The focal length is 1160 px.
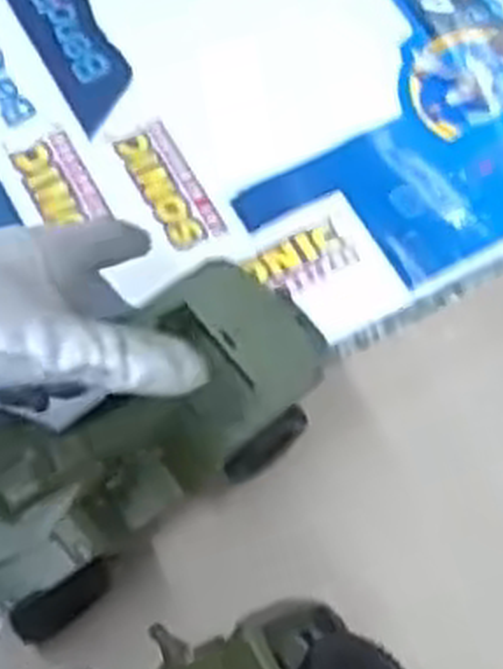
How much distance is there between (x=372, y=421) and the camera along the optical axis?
57.0cm

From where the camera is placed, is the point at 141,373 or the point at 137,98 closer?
the point at 141,373

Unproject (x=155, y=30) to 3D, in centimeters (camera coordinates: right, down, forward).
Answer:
(-5.4, -17.1, 65.3)

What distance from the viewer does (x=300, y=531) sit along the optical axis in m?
0.560

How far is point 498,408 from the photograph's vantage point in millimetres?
569

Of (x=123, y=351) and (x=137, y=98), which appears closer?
(x=123, y=351)

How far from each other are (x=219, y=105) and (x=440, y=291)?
16.1cm

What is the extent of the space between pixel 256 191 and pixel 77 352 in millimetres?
210

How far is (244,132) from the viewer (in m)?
0.633

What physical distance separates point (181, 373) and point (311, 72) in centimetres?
25.6

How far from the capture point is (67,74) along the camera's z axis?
65.1 cm

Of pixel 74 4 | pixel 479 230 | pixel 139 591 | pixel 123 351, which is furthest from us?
pixel 74 4

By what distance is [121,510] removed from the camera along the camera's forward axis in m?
0.517

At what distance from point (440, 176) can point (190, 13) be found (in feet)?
0.559

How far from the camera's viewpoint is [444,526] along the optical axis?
1.821 feet

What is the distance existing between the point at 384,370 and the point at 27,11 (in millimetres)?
298

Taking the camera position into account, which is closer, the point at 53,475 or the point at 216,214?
the point at 53,475

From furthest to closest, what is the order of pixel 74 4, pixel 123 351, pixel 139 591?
pixel 74 4 > pixel 139 591 > pixel 123 351

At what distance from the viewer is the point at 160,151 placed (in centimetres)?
62.9

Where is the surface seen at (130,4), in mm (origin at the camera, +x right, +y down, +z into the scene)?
(-69, -188, 660)

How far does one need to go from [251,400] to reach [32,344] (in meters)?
0.109

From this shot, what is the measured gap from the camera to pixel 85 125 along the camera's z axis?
2.061ft

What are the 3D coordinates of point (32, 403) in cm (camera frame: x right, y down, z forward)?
(-10.0, 3.2, 53.9)
